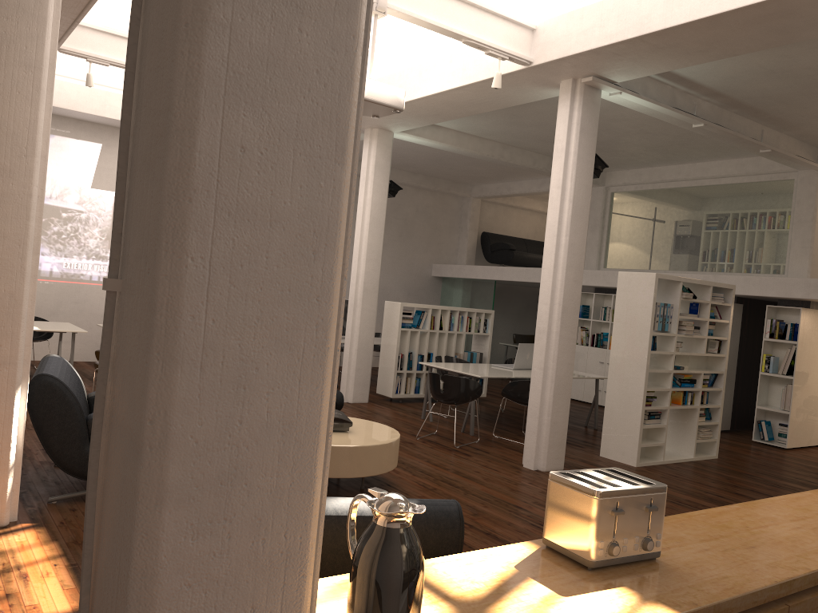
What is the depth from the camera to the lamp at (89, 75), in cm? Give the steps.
Edges: (89, 62), (89, 87)
Physical size across the line of sight ≈ 35.6 cm
Apparent size = 87 - 62 = 25 px
Focal length ≈ 710 px
Depth = focal length * physical size / apparent size = 710 * 35.6 / 25 = 1011.0 cm
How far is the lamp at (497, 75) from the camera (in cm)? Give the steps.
Edges: (497, 58), (497, 89)
Physical size across the line of sight ≈ 36.6 cm
Apparent size = 89 - 58 = 31 px
Depth = focal length * physical size / apparent size = 710 * 36.6 / 31 = 838.3 cm
